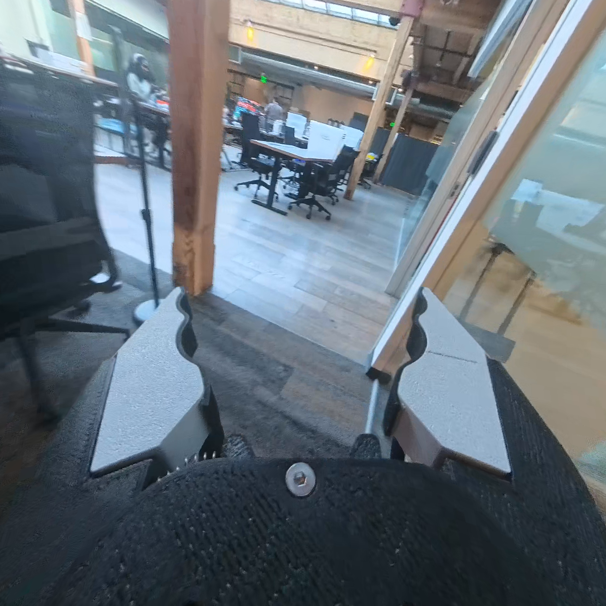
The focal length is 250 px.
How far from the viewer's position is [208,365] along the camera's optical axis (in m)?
1.254

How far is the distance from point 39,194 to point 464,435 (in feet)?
3.521

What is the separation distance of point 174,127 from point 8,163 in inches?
29.78

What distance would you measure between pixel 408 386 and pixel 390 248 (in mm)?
3787

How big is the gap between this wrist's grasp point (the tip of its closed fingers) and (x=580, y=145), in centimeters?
83.9

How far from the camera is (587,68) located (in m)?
0.663

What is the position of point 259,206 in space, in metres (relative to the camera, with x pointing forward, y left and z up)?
(3.600, 0.614, 1.370)

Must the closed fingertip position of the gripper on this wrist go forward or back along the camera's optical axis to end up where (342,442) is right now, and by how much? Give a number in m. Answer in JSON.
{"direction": "forward", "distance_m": 0.957}

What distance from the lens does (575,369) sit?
48.6 centimetres

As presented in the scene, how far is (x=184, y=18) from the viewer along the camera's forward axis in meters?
0.968

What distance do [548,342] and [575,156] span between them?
432 millimetres

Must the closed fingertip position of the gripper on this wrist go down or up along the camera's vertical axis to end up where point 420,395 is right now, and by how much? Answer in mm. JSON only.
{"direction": "down", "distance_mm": 39}

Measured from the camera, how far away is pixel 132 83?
3648 millimetres

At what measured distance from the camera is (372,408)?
1288 millimetres

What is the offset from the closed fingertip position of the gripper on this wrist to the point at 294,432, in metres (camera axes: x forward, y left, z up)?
(0.934, 0.038, -0.569)

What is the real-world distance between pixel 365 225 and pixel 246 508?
4.548m

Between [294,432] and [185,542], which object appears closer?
[185,542]

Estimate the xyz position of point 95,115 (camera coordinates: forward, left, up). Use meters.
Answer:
(0.705, 0.577, 0.521)

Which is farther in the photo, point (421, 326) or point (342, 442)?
point (342, 442)

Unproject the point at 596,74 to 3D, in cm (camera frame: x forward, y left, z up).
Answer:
(62.3, -71.9, 55.9)

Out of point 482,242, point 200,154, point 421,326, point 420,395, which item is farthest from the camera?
point 200,154

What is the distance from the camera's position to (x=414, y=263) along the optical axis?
218.0 centimetres

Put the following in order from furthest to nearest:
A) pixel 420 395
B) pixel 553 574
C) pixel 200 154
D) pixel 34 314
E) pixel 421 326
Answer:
pixel 200 154, pixel 34 314, pixel 421 326, pixel 420 395, pixel 553 574

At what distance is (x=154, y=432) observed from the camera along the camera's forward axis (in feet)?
0.203

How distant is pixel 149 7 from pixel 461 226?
248.40 inches

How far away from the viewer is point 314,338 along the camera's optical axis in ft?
5.302

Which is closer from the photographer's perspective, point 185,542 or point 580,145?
point 185,542
